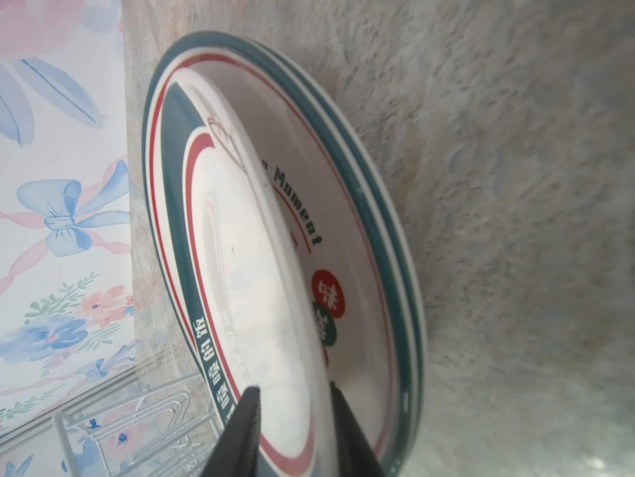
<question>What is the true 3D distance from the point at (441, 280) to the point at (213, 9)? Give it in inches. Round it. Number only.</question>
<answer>6</answer>
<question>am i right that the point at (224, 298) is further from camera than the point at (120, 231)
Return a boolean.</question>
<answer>false</answer>
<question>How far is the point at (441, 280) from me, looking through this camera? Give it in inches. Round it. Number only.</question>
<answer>4</answer>
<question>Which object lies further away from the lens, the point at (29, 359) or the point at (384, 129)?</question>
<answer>point at (29, 359)</answer>
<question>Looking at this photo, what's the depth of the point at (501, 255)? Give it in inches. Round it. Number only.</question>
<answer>3</answer>
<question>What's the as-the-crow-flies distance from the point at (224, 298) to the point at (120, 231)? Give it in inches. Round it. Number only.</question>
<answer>14</answer>
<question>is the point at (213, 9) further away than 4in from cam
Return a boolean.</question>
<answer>true</answer>
